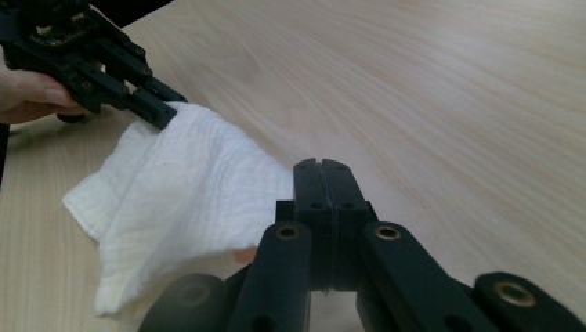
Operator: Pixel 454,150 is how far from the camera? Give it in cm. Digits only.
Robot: 18.0
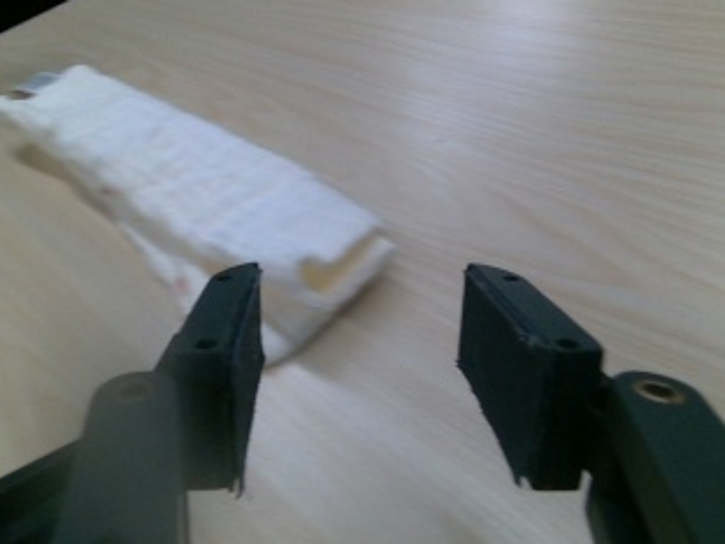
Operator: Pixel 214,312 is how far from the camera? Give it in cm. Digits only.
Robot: 8.1
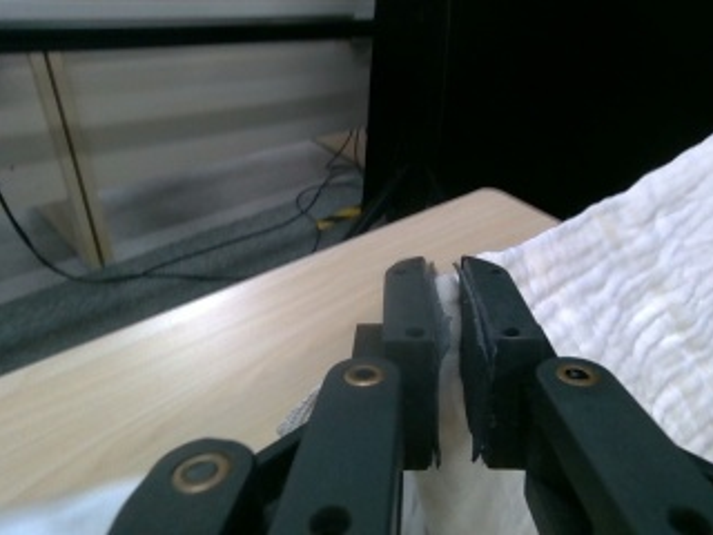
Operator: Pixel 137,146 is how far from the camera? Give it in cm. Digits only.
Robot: 137.9
